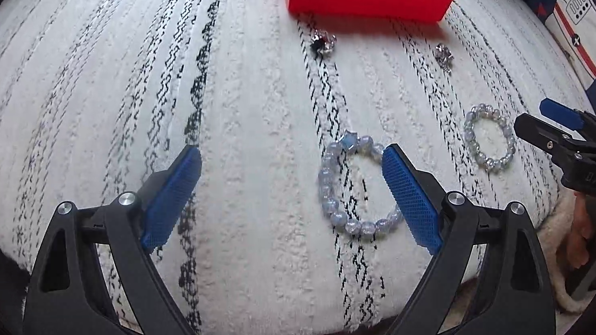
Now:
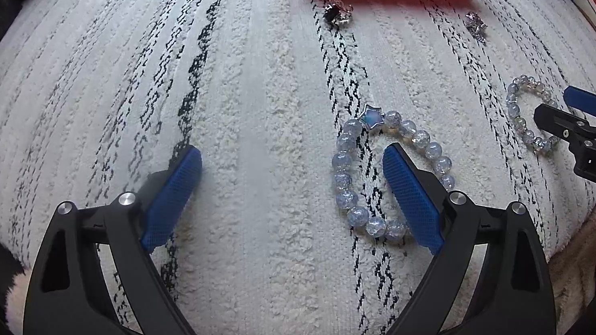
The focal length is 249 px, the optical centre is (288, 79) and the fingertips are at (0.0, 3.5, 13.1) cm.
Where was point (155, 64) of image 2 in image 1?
[157, 82]
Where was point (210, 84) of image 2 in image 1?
[212, 105]
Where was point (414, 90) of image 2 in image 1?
[385, 117]
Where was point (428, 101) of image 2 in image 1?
[395, 126]
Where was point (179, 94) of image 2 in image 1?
[183, 113]
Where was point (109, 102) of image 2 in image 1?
[114, 117]
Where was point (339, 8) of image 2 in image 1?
[325, 39]
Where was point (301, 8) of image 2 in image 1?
[289, 35]
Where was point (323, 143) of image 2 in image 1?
[311, 161]
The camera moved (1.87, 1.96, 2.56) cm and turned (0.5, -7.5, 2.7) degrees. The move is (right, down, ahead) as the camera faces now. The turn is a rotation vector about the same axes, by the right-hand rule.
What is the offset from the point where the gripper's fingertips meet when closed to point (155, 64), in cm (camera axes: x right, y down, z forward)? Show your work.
In image 1: (157, 82)
Lens distortion: large, but it has little effect on this depth
With the camera's turn undone = (157, 82) rotated by (-0.5, 7.5, -2.7) degrees = (196, 89)
Disparity in x = 196 − 155 = 41 px
Pixels from centre = 196 − 288 = -92 px
Depth = (focal length × move right − pixels from centre × move ahead) / disparity = (249 × 1.87 − (-92) × 2.56) / 41 = (465.63 − (-235.52)) / 41 = 701.15 / 41 = 17.1 cm
Right of the camera ≈ -10.1 cm
Down from the camera ≈ -1.2 cm
Offset = (right, down, depth) − fingertips = (-10.1, -1.2, 17.1) − (0.0, 3.5, 13.1) = (-10.1, -4.7, 4.0) cm
Between the fingers? no
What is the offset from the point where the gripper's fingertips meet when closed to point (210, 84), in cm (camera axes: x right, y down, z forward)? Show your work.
In image 1: (212, 105)
Lens distortion: small
With the camera's turn undone = (212, 105) rotated by (-0.5, 7.5, -2.7) degrees = (248, 109)
Disparity in x = 248 − 210 = 38 px
Pixels from centre = 248 − 288 = -40 px
Depth = (focal length × move right − pixels from centre × move ahead) / disparity = (249 × 1.87 − (-40) × 2.56) / 38 = (465.63 − (-102.4)) / 38 = 568.03 / 38 = 14.9 cm
Right of the camera = (x − centre x) × depth / focal length = (210 − 288) × 14.9 / 249 = -4.7 cm
Down from the camera = (y − centre y) × depth / focal length = (84 − 79) × 14.9 / 249 = 0.3 cm
Offset = (right, down, depth) − fingertips = (-4.7, 0.3, 14.9) − (0.0, 3.5, 13.1) = (-4.7, -3.2, 1.8) cm
Between the fingers? no
